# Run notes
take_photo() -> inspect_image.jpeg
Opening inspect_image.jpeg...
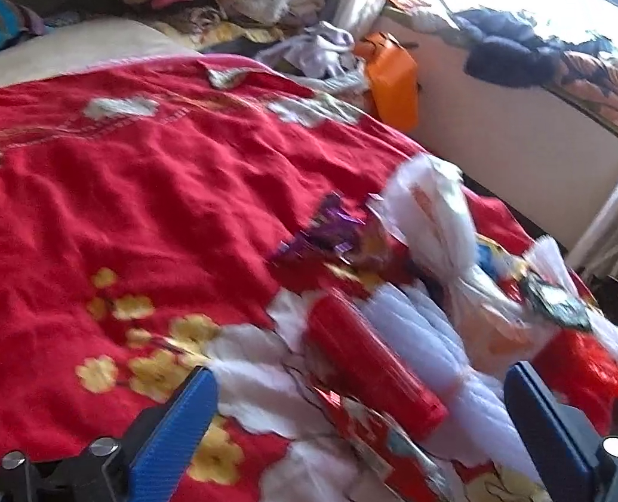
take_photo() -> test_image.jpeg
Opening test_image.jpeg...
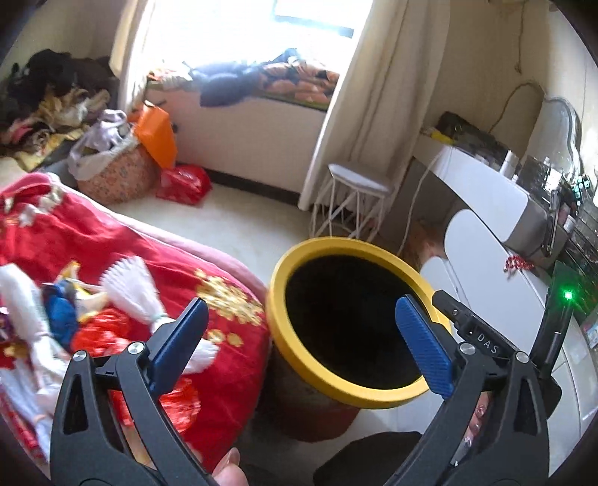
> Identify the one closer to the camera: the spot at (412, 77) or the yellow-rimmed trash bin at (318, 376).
the yellow-rimmed trash bin at (318, 376)
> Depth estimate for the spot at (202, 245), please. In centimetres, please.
roughly 33.0 cm
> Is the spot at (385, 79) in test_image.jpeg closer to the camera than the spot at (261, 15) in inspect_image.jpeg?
yes
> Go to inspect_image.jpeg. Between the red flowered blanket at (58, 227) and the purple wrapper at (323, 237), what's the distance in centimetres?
roughly 20.1 cm
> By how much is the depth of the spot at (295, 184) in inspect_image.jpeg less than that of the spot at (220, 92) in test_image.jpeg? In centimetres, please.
78.1 cm
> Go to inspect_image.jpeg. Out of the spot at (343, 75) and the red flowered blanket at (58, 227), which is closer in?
the red flowered blanket at (58, 227)
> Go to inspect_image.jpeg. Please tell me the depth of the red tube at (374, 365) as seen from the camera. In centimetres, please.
roughly 17.5 cm
